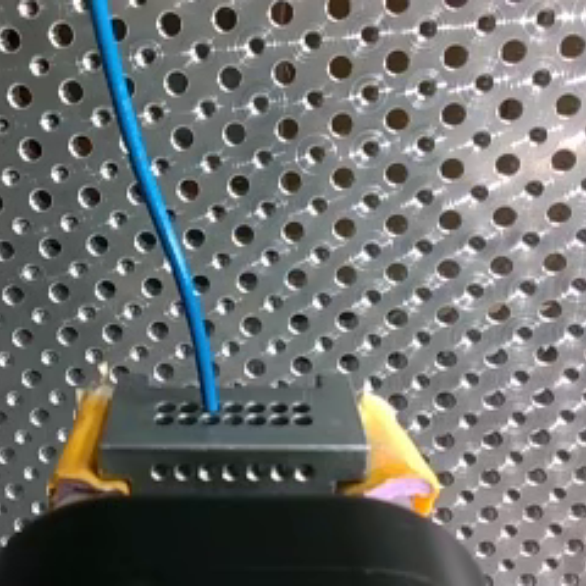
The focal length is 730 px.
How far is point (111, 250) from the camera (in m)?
0.301
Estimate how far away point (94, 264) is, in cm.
30.4
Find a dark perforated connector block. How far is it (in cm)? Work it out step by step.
Pixel: (282, 443)
Edges: (103, 434), (365, 434)
Size in pixels = 365 − 103 = 262 px
Real size ≈ 4.0 cm
Distance from the camera = focal length × real size / size in pixels = 730 × 4.0 / 262 = 11.1 cm
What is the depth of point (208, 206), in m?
0.291
